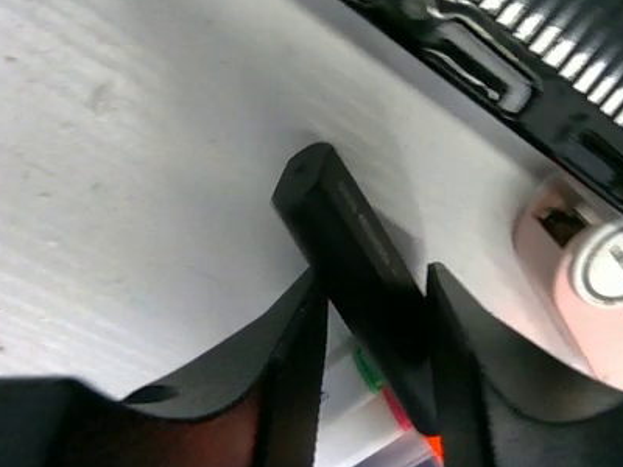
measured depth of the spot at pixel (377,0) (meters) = 0.074
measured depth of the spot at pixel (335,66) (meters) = 0.127
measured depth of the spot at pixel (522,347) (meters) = 0.089
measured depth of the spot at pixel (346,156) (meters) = 0.137
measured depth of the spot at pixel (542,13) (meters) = 0.118
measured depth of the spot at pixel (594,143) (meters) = 0.089
